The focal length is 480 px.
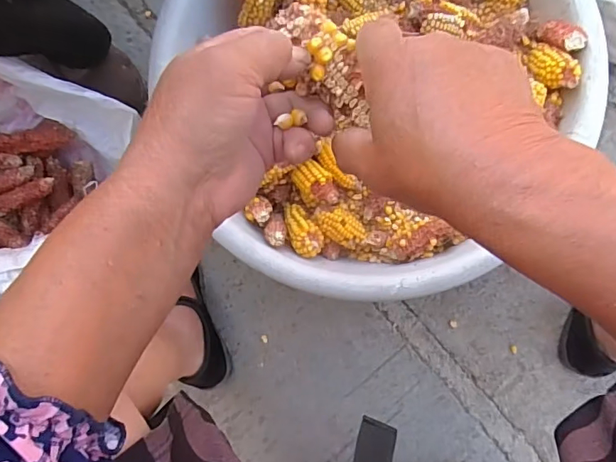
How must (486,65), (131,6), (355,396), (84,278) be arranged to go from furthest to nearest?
(131,6) > (355,396) > (486,65) > (84,278)

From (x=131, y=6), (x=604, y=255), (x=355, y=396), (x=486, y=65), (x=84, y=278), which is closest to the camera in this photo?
(x=604, y=255)

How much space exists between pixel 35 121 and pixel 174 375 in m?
0.424

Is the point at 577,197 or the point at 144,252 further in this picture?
the point at 144,252

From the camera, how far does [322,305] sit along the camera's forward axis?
67.4cm

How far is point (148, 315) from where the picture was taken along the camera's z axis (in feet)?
0.714

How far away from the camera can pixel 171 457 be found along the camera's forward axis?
331 millimetres

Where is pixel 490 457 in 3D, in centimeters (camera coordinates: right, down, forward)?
(24.1, 29.9, 63.5)

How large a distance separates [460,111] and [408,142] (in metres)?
0.024

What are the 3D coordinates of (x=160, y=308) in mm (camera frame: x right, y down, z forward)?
(-69, 36, 223)

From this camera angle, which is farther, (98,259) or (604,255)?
(98,259)

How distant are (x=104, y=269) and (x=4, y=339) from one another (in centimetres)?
4.5

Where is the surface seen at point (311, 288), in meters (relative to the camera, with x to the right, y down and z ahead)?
(0.004, 0.061, 0.510)

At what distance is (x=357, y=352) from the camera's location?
2.185 feet

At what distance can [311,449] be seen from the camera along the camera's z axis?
2.171ft

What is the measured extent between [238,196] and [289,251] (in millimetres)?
302

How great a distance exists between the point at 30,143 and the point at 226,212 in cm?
52.5

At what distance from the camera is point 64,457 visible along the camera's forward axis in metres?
0.191

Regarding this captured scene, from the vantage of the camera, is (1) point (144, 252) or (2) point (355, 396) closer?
(1) point (144, 252)

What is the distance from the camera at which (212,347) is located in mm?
636

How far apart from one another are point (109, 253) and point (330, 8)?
1.617ft

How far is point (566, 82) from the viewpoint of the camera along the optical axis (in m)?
0.505

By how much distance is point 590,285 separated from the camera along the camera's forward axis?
0.180 meters
